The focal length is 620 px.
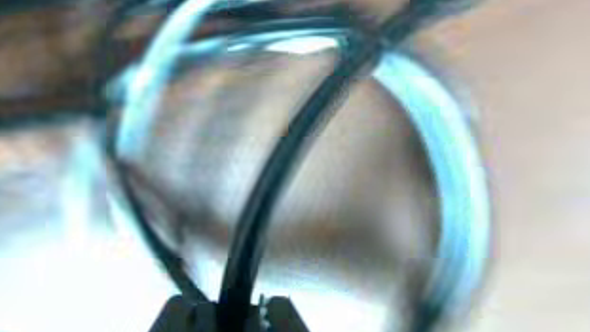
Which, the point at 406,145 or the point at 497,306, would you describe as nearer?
the point at 406,145

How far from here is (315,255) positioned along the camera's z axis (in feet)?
0.605

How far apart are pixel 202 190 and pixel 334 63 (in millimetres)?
52

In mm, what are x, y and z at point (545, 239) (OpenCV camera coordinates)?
(83, 24, 218)

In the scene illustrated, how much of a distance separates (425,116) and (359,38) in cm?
3.3

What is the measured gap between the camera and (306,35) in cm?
17.1

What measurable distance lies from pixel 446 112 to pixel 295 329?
4.93 inches

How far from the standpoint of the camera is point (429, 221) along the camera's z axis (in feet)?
0.649

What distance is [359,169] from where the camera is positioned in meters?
0.185

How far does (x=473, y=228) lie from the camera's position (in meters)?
0.205

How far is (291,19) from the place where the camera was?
0.551 ft

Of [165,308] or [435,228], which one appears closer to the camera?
[165,308]

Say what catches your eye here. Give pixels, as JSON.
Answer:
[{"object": "black cable", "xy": [289, 145]}]

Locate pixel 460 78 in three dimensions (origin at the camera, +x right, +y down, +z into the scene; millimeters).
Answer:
(50, -27, 193)

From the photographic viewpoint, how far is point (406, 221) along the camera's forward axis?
0.195 meters

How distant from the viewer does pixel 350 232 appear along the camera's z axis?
0.615 feet

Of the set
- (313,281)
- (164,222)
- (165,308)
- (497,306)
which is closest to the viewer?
(165,308)

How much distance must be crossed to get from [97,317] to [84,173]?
3.9cm
